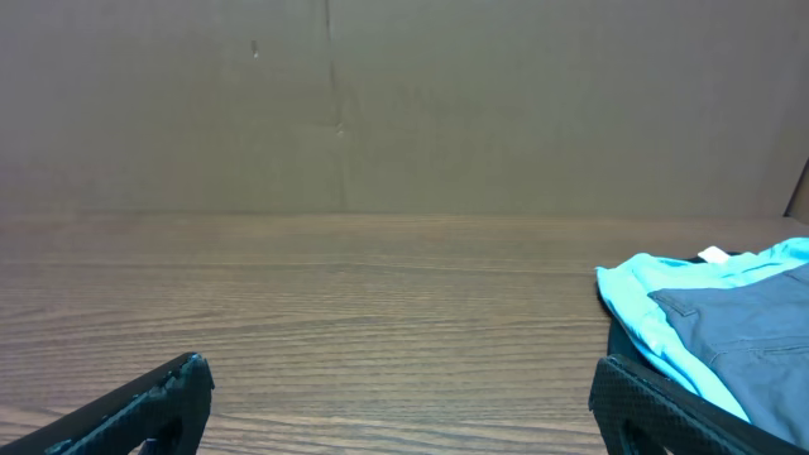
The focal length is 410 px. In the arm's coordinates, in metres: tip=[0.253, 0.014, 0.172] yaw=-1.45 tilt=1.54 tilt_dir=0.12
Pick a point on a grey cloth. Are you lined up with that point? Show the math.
Grey cloth: at (740, 326)
Going straight down, the gripper lands: below the picture
Gap right in the picture ~ 0.282 m
Gap up in the picture ~ 0.201 m
Picture right, in the arm's axes = (cos(yaw), sin(yaw)) = (cos(-1.45), sin(-1.45)) = (0.121, -0.993)
Picture up, in the arm's axes = (-sin(yaw), cos(yaw)) = (0.993, 0.121)
Move = gap right * picture right + gap up * picture up = 0.282 * (0.121, -0.993) + 0.201 * (0.993, 0.121) = (0.234, -0.256) m
Target = tip + move = (0.253, 0.014) + (0.234, -0.256) = (0.487, -0.242) m
Length of the move = sqrt(0.234**2 + (-0.256)**2) = 0.347 m
Lined up (within 0.02 m)? 0.347 >= 0.02, so no
